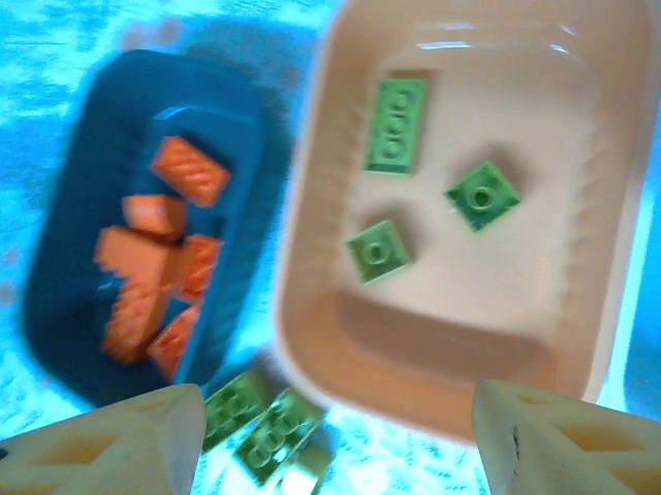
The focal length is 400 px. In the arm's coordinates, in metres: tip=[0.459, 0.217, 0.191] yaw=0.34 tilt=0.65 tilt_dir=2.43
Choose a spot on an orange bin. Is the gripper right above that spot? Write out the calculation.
Orange bin: pixel (444, 371)
Where the gripper would land: (431, 330)
Gap right in the picture ≈ 0.007 m
Gap up in the picture ≈ -0.026 m
Picture right, in the arm's axes = (cos(yaw), sin(yaw)) = (cos(0.34), sin(0.34)) = (0.943, 0.333)
Picture up, in the arm's axes = (-sin(yaw), cos(yaw)) = (-0.333, 0.943)
Move = gap right · picture right + gap up · picture up = 0.007 · (0.943, 0.333) + (-0.026) · (-0.333, 0.943) = (0.015, -0.022) m
Goal = tip + move = (0.459, 0.217) + (0.015, -0.022) = (0.474, 0.195) m
Length of the move = √(0.015² + (-0.022)²) = 0.027 m
Lined up (within 0.02 m)? 0.027 ≥ 0.02, so no
